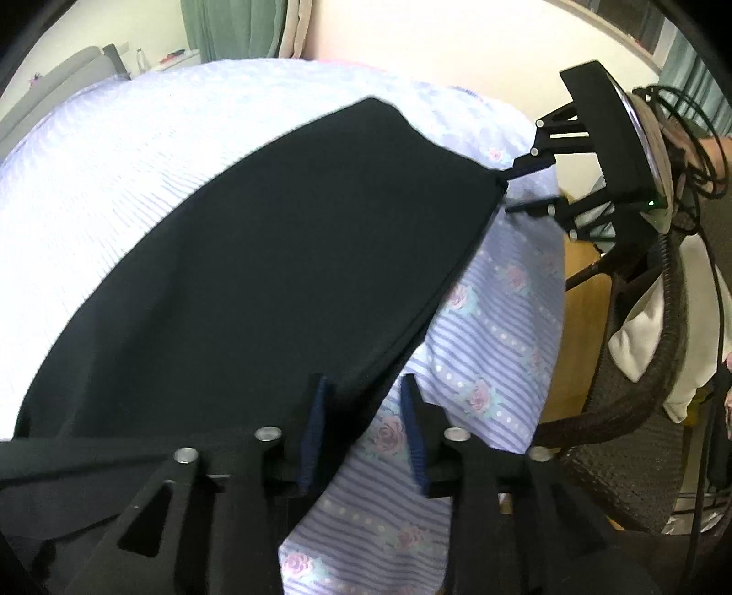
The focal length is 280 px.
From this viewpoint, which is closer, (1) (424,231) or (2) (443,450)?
(2) (443,450)

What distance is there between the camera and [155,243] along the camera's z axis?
15.0 cm

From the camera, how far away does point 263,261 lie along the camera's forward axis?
149 millimetres

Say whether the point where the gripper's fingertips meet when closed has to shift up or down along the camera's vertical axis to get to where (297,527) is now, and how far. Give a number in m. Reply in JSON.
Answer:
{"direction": "down", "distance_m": 0.068}

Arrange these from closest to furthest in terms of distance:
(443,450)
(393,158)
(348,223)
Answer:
(443,450)
(348,223)
(393,158)

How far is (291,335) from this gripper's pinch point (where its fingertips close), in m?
0.043

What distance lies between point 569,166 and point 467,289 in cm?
125.2

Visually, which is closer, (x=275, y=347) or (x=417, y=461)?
(x=417, y=461)

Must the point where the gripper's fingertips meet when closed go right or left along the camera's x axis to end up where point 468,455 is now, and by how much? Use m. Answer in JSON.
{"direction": "right", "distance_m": 0.027}

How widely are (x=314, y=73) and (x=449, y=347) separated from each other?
0.419m

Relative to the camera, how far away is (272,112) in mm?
229

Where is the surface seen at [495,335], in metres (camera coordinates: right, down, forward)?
(0.077, 0.015, 0.155)

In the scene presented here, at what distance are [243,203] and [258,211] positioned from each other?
1.5cm

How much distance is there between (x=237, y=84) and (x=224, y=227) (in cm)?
32.3

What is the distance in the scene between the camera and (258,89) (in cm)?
26.6

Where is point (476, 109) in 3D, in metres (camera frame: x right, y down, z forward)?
(0.143, -0.260, 0.277)

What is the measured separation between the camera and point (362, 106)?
0.238 meters

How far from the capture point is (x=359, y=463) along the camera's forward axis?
117mm

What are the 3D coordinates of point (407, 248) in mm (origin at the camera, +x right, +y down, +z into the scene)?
(24, -36, 161)

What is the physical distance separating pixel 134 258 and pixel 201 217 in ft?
0.192

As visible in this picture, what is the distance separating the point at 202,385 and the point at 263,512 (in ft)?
0.315

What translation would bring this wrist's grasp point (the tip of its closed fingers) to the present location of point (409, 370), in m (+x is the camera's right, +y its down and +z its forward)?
(0.021, -0.005, 0.004)

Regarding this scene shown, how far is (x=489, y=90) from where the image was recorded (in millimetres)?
789

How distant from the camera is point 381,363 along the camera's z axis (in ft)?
0.428

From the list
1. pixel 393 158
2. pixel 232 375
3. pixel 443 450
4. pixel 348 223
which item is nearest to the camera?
pixel 443 450

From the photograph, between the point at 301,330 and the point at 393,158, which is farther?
the point at 393,158

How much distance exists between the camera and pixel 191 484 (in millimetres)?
50
